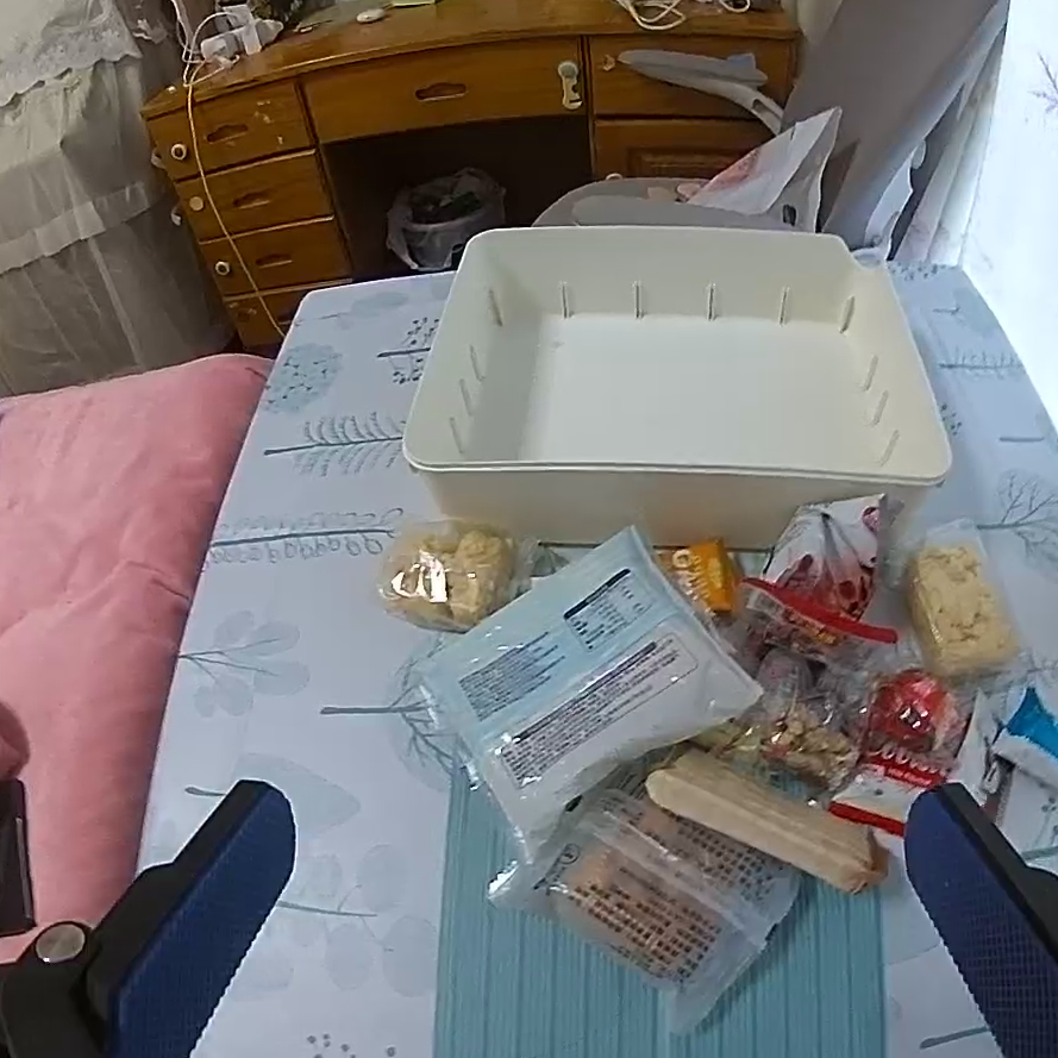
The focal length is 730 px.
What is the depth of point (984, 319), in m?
0.581
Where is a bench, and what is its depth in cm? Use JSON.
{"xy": [1050, 442], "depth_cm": 50.1}
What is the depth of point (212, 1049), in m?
0.309
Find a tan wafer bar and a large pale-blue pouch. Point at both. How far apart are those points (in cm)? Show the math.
Tan wafer bar: pixel (761, 824), depth ≈ 32.6 cm
Large pale-blue pouch: pixel (587, 677), depth ≈ 37.4 cm
Gap in the image plane ≈ 10.5 cm
Depth gap = 37.4 - 32.6 = 4.8 cm
Total distance = √(gap in the image plane² + depth gap²) = √(10.5² + 4.8²) = 11.5 cm
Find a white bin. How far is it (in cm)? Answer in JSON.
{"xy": [908, 479], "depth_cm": 37.7}
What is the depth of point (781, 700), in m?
0.362
